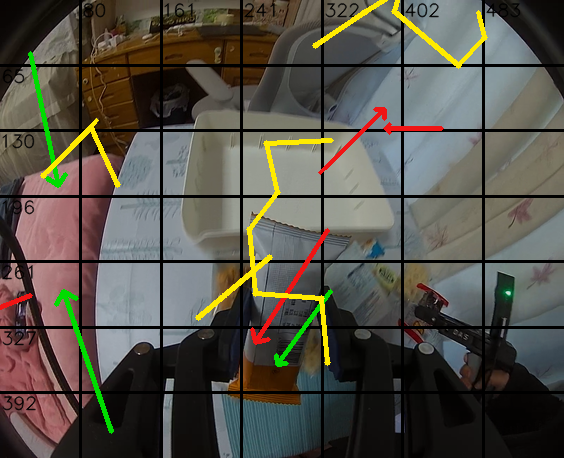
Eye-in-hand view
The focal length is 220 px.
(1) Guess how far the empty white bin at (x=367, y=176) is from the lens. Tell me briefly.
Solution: About 36.9 centimeters.
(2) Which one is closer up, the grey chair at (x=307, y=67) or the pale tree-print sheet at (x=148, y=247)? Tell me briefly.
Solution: It's the pale tree-print sheet.
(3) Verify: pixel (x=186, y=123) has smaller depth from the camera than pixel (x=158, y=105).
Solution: No
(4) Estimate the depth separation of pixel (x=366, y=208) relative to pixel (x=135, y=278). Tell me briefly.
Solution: Pixel (x=366, y=208) is farther by 10.1 centimeters.
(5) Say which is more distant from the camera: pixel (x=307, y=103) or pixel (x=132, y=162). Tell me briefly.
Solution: Pixel (x=307, y=103) lies farther out.
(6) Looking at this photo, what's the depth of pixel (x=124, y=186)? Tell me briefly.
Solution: Looks like 32.7 centimeters.
